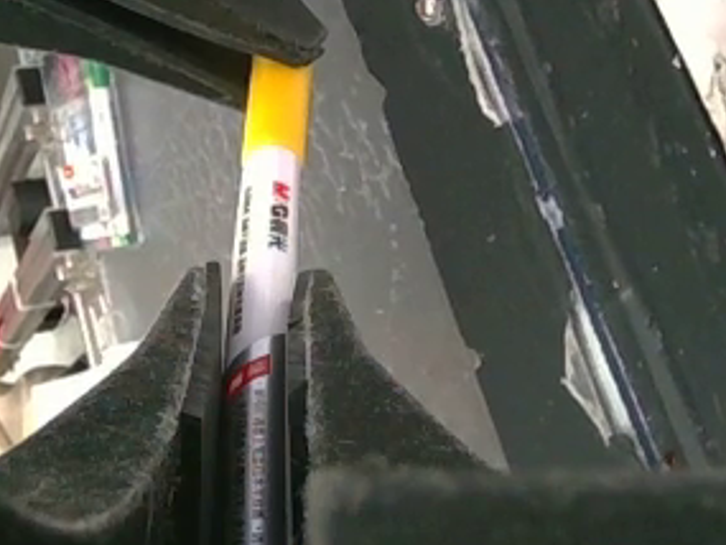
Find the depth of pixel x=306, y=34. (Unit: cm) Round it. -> Looks like 18 cm.
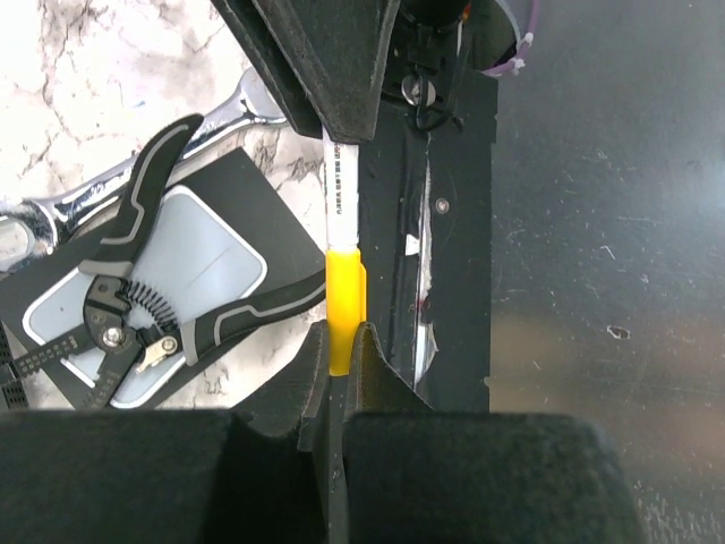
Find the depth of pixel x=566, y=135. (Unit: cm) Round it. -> Looks like 42 cm.
